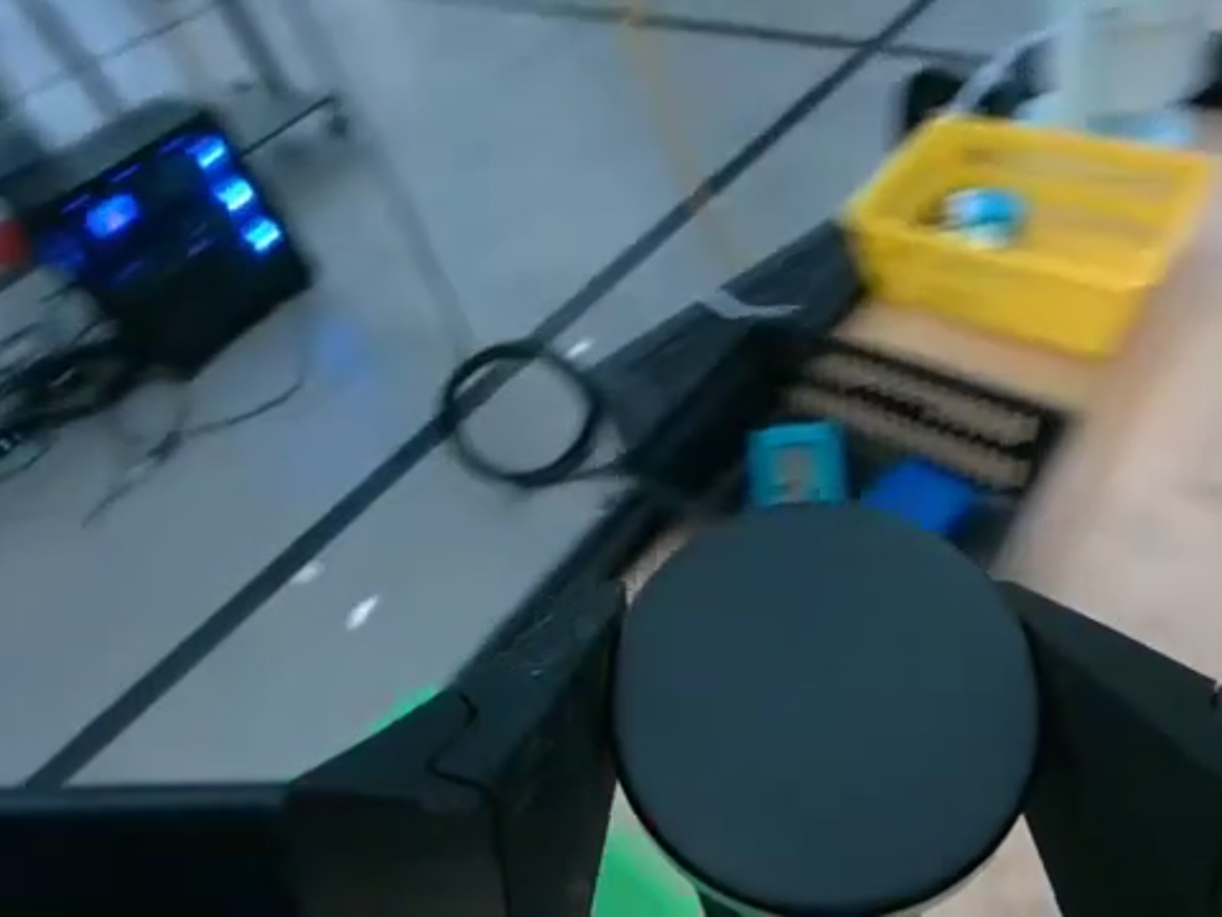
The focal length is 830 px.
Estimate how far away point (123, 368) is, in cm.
202.4
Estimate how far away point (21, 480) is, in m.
1.856
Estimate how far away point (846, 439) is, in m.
0.390
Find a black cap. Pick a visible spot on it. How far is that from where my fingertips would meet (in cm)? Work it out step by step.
Where the fingertips would meet: at (801, 612), depth ≈ 11.0 cm
Black cap: at (826, 689), depth ≈ 8.4 cm
Ahead = object depth - fingertip depth = 8.4 - 11.0 = -2.6 cm
Right of the fingertips ≈ 0.0 cm
Down from the fingertips ≈ 0.3 cm
Total distance = √(ahead² + right² + down²) = √((-2.6)² + 0.0² + 0.3²) = 2.6 cm
